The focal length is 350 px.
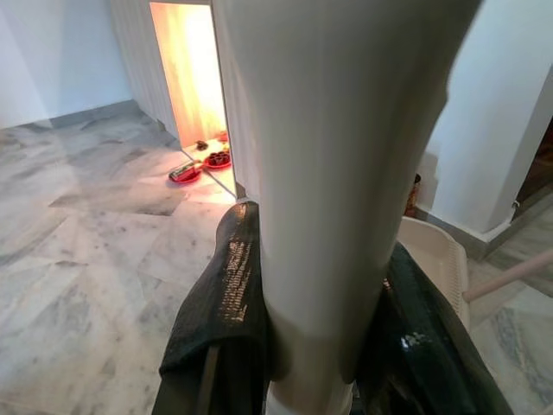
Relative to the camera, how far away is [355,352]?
2.59 inches

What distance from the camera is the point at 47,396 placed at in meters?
0.870

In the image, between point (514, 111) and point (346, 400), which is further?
point (514, 111)

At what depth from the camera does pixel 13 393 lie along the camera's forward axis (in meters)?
0.878

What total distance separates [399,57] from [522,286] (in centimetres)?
127.5

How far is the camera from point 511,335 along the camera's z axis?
935 millimetres

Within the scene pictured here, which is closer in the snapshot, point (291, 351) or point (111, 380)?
point (291, 351)

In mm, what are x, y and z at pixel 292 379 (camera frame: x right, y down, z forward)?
(3, 35, 70)

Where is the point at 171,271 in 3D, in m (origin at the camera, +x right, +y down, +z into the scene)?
(-0.368, 0.217, 1.188)

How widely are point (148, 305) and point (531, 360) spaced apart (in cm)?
107.1

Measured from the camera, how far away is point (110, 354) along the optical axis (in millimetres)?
947

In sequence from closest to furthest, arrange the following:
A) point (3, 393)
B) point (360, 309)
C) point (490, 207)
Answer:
point (360, 309), point (3, 393), point (490, 207)

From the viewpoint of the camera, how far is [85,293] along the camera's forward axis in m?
1.127

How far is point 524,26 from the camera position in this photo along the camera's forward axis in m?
0.853

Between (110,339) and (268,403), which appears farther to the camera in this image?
(110,339)

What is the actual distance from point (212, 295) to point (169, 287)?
115.1 centimetres

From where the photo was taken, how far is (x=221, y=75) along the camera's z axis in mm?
1230

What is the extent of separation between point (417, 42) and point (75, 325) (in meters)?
1.220

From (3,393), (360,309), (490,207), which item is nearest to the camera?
(360,309)

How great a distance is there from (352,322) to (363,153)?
0.095 feet

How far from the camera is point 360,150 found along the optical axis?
5.7cm

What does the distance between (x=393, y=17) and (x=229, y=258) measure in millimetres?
48

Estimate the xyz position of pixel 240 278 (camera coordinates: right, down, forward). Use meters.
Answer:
(-0.007, 0.013, 0.062)
